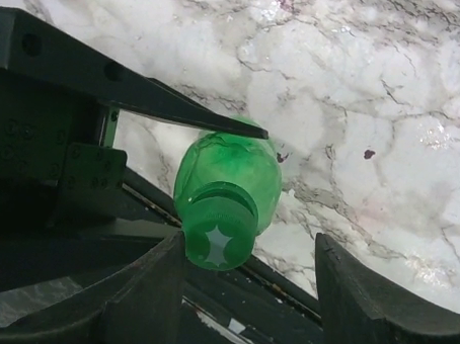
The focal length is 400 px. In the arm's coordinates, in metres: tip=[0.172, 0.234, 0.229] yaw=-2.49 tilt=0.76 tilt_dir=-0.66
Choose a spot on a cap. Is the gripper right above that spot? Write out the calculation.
Cap: at (219, 228)
Going straight down, the gripper lands at: (253, 238)
Gap right in the picture ≈ -0.012 m
Gap up in the picture ≈ 0.005 m
Picture right, in the arm's axes = (cos(yaw), sin(yaw)) = (cos(-2.49), sin(-2.49)) = (-0.795, -0.606)
Picture up, in the arm's axes = (-sin(yaw), cos(yaw)) = (0.606, -0.795)
Move = gap right · picture right + gap up · picture up = -0.012 · (-0.795, -0.606) + 0.005 · (0.606, -0.795) = (0.013, 0.003) m
New position = tip + move = (0.172, 0.234) + (0.013, 0.003) = (0.185, 0.237) m
Length of the move = √(0.013² + 0.003²) = 0.013 m
Lined up (within 0.02 m)? 0.013 < 0.02, so yes
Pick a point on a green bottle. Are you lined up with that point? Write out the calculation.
Green bottle: at (228, 180)
Going straight down, the gripper lands at: (253, 238)
Gap right in the picture ≈ -0.020 m
Gap up in the picture ≈ 0.019 m
Picture right, in the arm's axes = (cos(yaw), sin(yaw)) = (cos(-2.49), sin(-2.49)) = (-0.795, -0.606)
Picture up, in the arm's axes = (-sin(yaw), cos(yaw)) = (0.606, -0.795)
Move = gap right · picture right + gap up · picture up = -0.020 · (-0.795, -0.606) + 0.019 · (0.606, -0.795) = (0.027, -0.003) m
New position = tip + move = (0.172, 0.234) + (0.027, -0.003) = (0.199, 0.231) m
Length of the move = √(0.027² + (-0.003)²) = 0.027 m
Lined up (within 0.02 m)? 0.027 ≥ 0.02, so no
